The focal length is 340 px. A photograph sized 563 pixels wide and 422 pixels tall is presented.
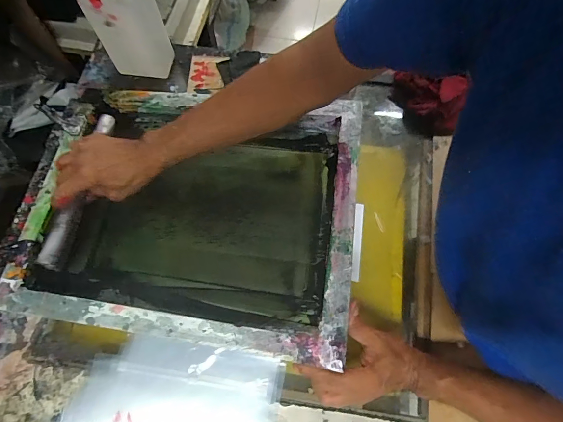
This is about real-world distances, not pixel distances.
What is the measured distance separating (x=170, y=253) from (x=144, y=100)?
0.814ft

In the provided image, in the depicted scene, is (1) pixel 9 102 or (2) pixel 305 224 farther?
(1) pixel 9 102

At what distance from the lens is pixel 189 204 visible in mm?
507

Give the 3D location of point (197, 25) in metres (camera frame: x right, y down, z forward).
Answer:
(-0.185, -0.408, 0.753)

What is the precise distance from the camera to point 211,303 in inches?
17.61

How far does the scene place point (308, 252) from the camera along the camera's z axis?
17.99 inches

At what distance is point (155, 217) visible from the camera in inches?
19.92

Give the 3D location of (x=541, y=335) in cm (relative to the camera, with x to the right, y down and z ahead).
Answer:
(18.4, 8.9, 24.4)

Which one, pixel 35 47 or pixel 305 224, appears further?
pixel 35 47

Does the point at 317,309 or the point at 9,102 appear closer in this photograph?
the point at 317,309

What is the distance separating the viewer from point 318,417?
0.438 meters

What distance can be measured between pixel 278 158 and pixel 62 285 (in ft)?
1.155

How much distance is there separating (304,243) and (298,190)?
0.264 feet

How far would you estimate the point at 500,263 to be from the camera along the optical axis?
278mm

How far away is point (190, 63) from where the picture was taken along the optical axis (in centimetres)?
64.6

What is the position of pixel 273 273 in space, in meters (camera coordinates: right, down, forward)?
(-0.011, 0.082, 0.454)

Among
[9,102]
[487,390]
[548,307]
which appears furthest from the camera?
[9,102]

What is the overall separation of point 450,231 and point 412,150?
10.24 inches

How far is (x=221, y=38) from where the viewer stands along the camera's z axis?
1421mm

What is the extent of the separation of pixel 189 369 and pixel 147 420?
0.074 m

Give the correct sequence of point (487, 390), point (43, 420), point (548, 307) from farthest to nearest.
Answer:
point (43, 420) → point (487, 390) → point (548, 307)

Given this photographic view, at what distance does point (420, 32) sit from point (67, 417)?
0.581 m

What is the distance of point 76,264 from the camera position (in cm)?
48.5
